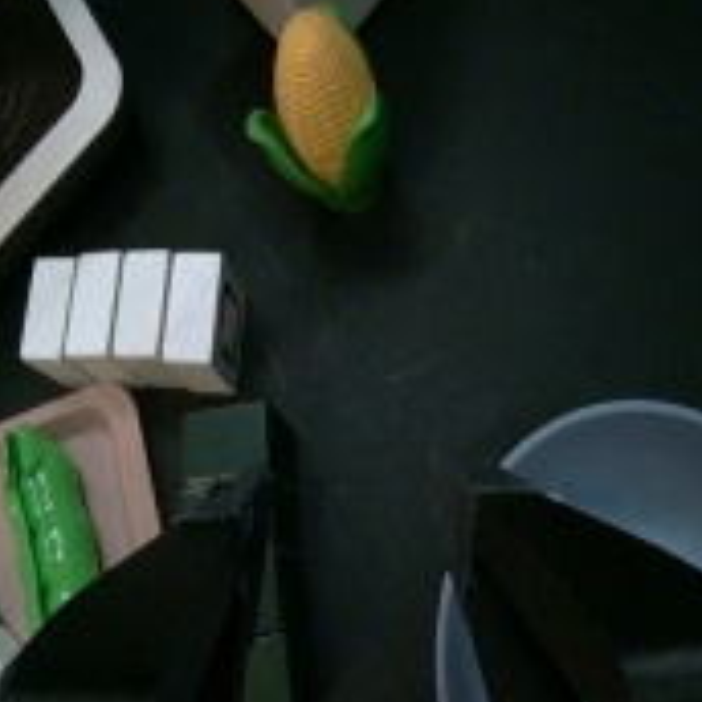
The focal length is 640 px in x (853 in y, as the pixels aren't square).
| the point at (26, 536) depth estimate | 253 mm. |
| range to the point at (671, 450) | 203 mm. |
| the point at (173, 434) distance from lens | 275 mm. |
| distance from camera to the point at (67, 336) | 261 mm. |
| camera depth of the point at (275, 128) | 252 mm. |
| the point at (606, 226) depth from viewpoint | 257 mm. |
